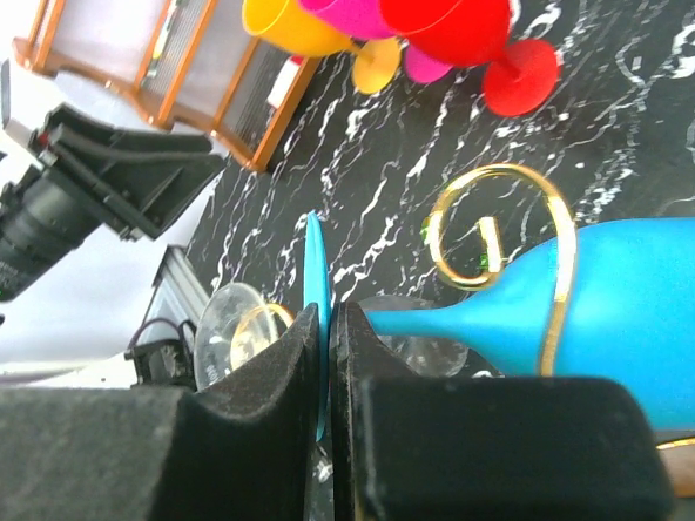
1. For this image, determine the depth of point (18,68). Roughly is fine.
Its depth is about 61 cm.
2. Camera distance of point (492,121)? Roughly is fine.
That's 45 cm.
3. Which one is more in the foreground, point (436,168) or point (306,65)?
Point (436,168) is in front.
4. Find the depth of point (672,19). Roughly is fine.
Somewhere near 35 cm.
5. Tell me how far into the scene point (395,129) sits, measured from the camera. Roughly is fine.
The depth is 53 cm.
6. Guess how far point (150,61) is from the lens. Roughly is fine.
Roughly 65 cm from the viewpoint.
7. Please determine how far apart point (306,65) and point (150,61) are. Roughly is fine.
Roughly 23 cm.
